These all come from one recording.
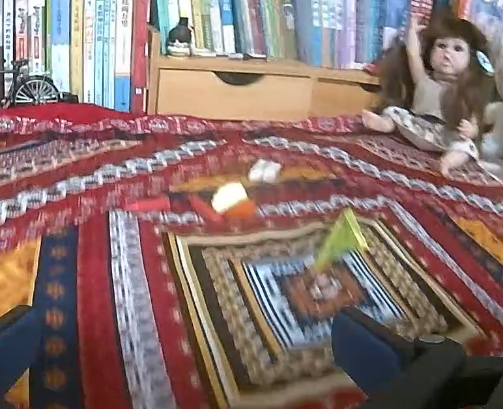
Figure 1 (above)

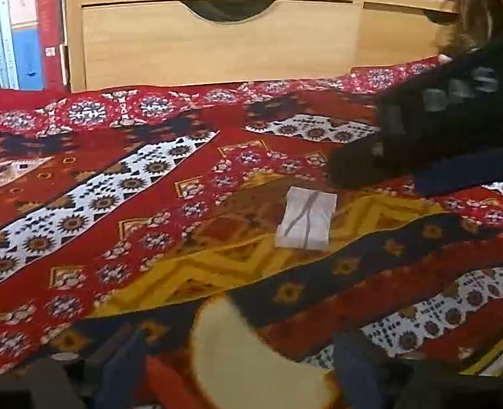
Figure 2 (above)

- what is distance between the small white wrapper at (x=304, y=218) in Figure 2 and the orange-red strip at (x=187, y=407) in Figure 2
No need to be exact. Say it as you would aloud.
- twelve centimetres
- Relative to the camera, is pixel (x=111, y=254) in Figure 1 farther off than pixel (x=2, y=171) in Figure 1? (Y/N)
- N
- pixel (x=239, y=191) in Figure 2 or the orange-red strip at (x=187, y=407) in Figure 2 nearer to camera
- the orange-red strip at (x=187, y=407) in Figure 2
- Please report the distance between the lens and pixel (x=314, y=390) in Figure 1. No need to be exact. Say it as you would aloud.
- twenty-nine centimetres
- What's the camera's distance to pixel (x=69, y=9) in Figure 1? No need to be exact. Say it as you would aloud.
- sixty-three centimetres
